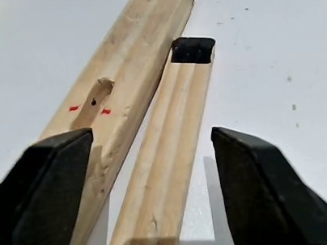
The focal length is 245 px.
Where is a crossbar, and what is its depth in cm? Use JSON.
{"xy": [178, 99], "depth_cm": 11.9}
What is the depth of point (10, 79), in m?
0.17
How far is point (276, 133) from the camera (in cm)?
11.5
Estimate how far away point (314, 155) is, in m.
0.11
